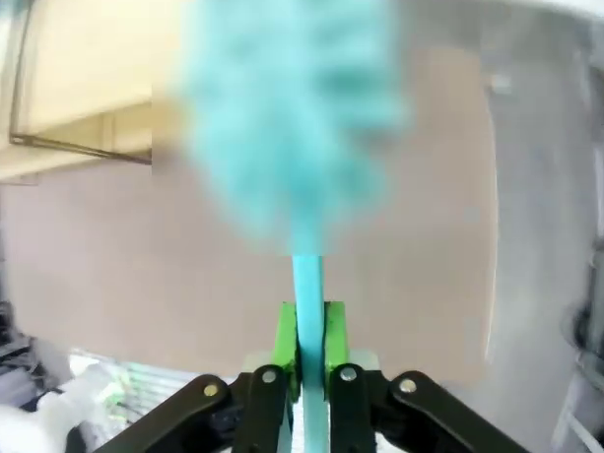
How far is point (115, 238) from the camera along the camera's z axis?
680 mm

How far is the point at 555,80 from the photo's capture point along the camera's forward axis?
1.21m

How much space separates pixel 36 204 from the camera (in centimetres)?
71.8

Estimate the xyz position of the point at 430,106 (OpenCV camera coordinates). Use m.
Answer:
(0.218, -0.205, 0.559)

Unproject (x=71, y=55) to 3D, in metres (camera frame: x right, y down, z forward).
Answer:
(-0.242, -0.179, 0.288)

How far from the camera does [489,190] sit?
21.76 inches

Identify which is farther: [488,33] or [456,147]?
[488,33]

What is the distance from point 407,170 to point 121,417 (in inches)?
38.55

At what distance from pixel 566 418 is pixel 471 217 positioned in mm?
1595

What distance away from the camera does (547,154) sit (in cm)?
124.9

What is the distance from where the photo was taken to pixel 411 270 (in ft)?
1.92

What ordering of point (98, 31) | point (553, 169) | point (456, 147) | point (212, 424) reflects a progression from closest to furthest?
point (212, 424) → point (98, 31) → point (456, 147) → point (553, 169)

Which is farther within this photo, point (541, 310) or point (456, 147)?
point (541, 310)

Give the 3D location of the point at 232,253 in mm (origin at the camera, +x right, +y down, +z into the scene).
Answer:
(-127, 49, 637)

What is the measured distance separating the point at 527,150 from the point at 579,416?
1.39 meters

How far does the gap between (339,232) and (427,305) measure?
200 mm

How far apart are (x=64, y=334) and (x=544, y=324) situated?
176.7 cm

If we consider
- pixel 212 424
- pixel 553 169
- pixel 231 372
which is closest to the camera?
pixel 212 424

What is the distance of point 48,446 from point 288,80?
89.0 cm

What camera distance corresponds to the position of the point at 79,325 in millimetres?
721

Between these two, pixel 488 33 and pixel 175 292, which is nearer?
pixel 175 292

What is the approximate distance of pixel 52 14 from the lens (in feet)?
0.94

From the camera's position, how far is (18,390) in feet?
5.67
